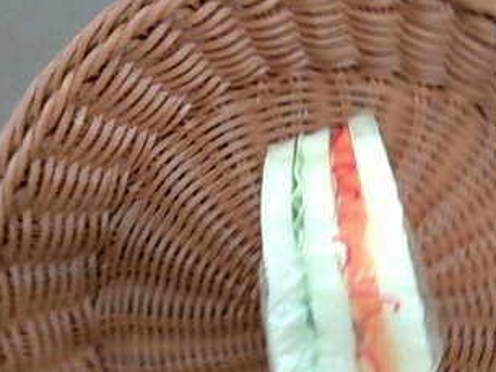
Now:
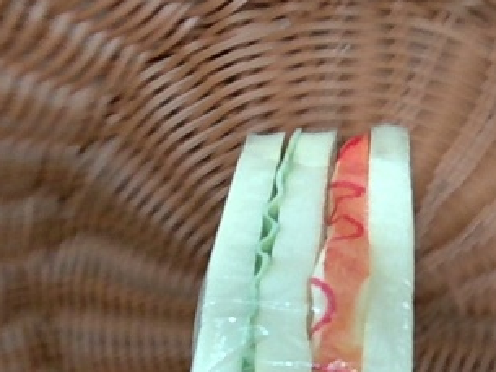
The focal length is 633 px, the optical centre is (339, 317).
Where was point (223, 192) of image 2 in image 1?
[229, 230]
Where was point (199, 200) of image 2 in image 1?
[211, 241]
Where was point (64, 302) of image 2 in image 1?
[108, 336]
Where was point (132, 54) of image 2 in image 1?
[145, 137]
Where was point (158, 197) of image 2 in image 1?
[178, 242]
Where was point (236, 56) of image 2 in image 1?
[224, 128]
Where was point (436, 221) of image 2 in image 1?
hidden
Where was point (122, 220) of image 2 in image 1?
[151, 263]
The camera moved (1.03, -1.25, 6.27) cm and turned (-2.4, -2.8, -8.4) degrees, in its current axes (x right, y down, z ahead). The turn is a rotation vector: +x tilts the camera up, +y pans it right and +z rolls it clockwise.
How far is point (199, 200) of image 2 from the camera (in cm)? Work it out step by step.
In image 1: (211, 241)
Lens distortion: small
Without the rotation = (211, 241) rotated by (2.4, 2.8, 8.4) degrees = (256, 199)
Disparity in x = 256 - 199 = 57 px
Pixels from centre = 256 - 339 = -83 px
Depth = (focal length · move right - pixels from centre · move ahead) / disparity = (633 · 1.03 - (-83) · 6.27) / 57 = (651.99 - (-520.41)) / 57 = 1172.4 / 57 = 20.6 cm
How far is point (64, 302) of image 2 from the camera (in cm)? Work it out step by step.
In image 1: (108, 336)
Lens distortion: small
Without the rotation = (108, 336) rotated by (2.4, 2.8, 8.4) degrees = (144, 278)
Disparity in x = 144 - 64 = 80 px
Pixels from centre = 144 - 339 = -195 px
Depth = (focal length · move right - pixels from centre · move ahead) / disparity = (633 · 1.03 - (-195) · 6.27) / 80 = (651.99 - (-1222.65)) / 80 = 1874.64 / 80 = 23.4 cm
